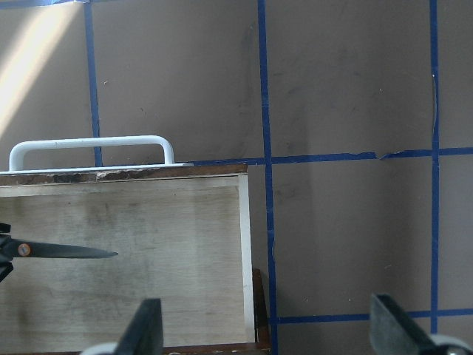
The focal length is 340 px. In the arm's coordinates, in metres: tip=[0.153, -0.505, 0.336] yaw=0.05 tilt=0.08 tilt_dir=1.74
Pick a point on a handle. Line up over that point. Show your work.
Handle: at (22, 148)
Spot straight below the gripper: (250, 213)
Offset right in the image ≈ -0.232 m
Offset up in the image ≈ 0.090 m
Image right, in the arm's axes = (cos(yaw), sin(yaw)) = (cos(0.05), sin(0.05)) = (0.999, 0.050)
Image up, in the arm's axes = (-sin(yaw), cos(yaw)) = (-0.050, 0.999)
Move = offset right × image right + offset up × image up = -0.232 × (0.999, 0.050) + 0.090 × (-0.050, 0.999) = (-0.236, 0.078) m
Target = tip + move = (0.153, -0.505) + (-0.236, 0.078) = (-0.083, -0.427) m
Length of the move = √((-0.236)² + 0.078²) = 0.249 m
Lined up already (within 0.02 m)? 0.249 ≥ 0.02, so no
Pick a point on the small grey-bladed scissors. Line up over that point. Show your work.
Small grey-bladed scissors: at (12, 248)
Spot straight below the gripper: (250, 213)
Offset right in the image ≈ -0.211 m
Offset up in the image ≈ 0.000 m
Image right, in the arm's axes = (cos(yaw), sin(yaw)) = (cos(0.05), sin(0.05)) = (0.999, 0.050)
Image up, in the arm's axes = (-sin(yaw), cos(yaw)) = (-0.050, 0.999)
Move = offset right × image right + offset up × image up = -0.211 × (0.999, 0.050) + 0.000 × (-0.050, 0.999) = (-0.211, -0.011) m
Target = tip + move = (0.153, -0.505) + (-0.211, -0.011) = (-0.058, -0.516) m
Length of the move = √((-0.211)² + (-0.011)²) = 0.211 m
Lined up already (within 0.02 m)? 0.211 ≥ 0.02, so no
